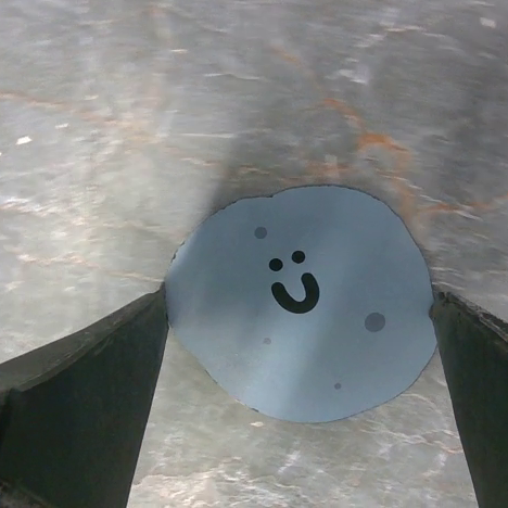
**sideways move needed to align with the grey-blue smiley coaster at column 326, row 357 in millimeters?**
9 to the right

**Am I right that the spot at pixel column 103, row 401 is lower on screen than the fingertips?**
yes

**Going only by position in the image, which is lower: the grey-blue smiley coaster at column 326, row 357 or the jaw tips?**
the grey-blue smiley coaster at column 326, row 357

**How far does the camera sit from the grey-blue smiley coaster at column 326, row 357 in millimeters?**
158

